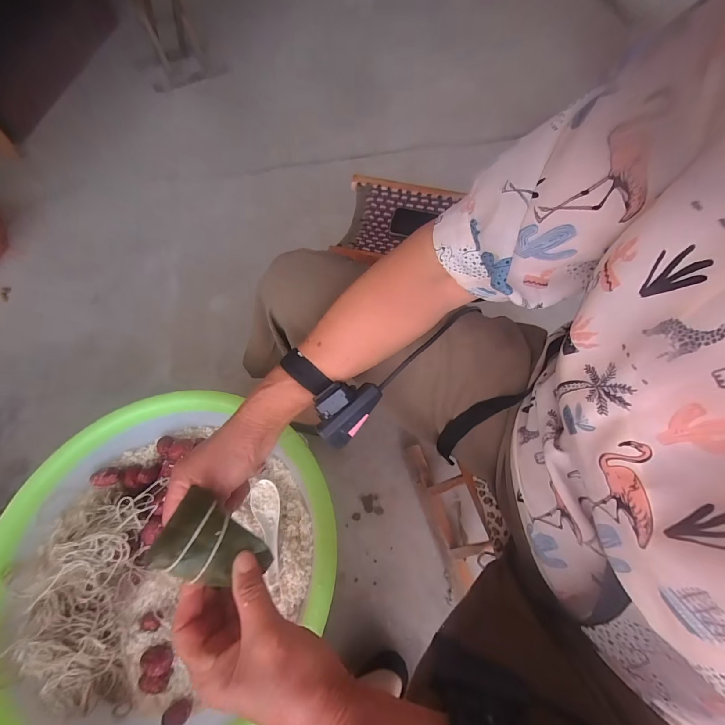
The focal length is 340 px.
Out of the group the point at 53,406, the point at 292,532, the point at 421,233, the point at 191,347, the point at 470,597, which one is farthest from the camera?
the point at 191,347

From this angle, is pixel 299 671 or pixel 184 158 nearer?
pixel 299 671

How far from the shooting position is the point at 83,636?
1.160 ft

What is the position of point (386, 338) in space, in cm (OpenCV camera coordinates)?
(2.2, -2.2, 31.0)

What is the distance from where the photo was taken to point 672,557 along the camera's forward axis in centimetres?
17.6

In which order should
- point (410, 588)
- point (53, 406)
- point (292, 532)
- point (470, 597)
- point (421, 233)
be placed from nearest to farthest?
point (421, 233)
point (470, 597)
point (292, 532)
point (410, 588)
point (53, 406)

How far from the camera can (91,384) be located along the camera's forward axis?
866mm

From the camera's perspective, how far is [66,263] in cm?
104.0

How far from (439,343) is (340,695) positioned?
0.298 meters

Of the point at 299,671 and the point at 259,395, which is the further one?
the point at 259,395

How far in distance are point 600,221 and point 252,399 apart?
28.9 centimetres

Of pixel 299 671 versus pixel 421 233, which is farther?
pixel 421 233

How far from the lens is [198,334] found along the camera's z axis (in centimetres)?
103.3

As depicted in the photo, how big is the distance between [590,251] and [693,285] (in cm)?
6.5

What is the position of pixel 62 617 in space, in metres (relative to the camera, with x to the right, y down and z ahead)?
(-0.315, 0.268, 0.354)

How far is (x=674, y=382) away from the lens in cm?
18.7

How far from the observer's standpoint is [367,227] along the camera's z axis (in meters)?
0.695

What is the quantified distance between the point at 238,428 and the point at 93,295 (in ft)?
3.681

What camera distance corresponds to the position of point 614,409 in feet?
0.689

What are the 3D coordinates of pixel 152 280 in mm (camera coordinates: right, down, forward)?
(-723, -281, 1160)

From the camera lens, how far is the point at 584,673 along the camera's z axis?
26.9 centimetres

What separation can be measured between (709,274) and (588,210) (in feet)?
0.231

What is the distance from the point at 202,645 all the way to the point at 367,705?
0.120 meters
